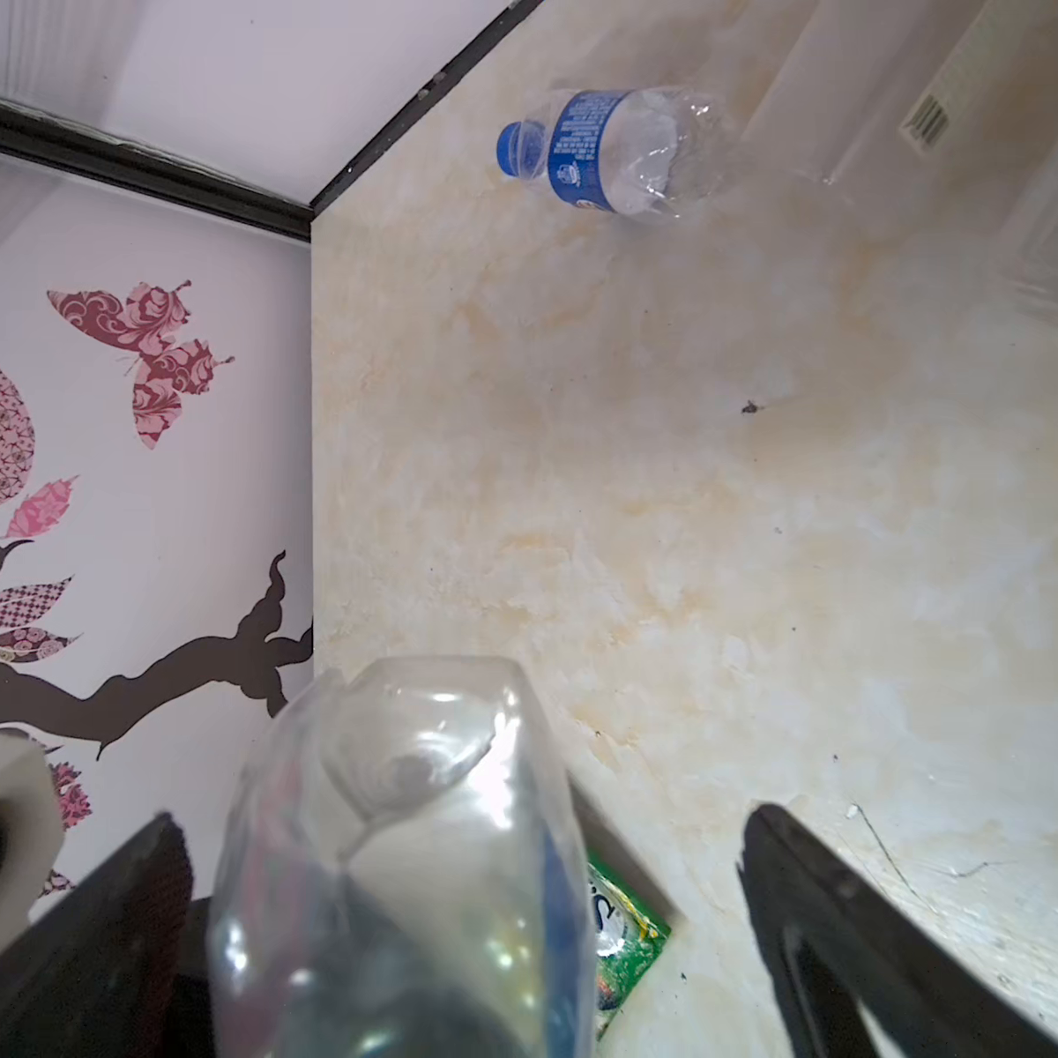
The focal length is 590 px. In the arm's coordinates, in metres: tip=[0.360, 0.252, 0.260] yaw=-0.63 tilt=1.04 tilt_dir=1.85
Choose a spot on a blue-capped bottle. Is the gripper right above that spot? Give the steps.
Blue-capped bottle: pixel (622, 151)
Going straight down, the gripper lands at: (939, 669)
Offset right in the image ≈ -0.098 m
Offset up in the image ≈ 0.236 m
Image right, in the arm's axes = (cos(yaw), sin(yaw)) = (cos(-0.63), sin(-0.63)) = (0.808, -0.589)
Image up, in the arm's axes = (-sin(yaw), cos(yaw)) = (0.589, 0.808)
Move = offset right × image right + offset up × image up = -0.098 × (0.808, -0.589) + 0.236 × (0.589, 0.808) = (0.060, 0.248) m
New position = tip + move = (0.360, 0.252) + (0.060, 0.248) = (0.420, 0.500) m
Length of the move = √(0.060² + 0.248²) = 0.255 m
Lined up (within 0.02 m)? 0.255 ≥ 0.02, so no
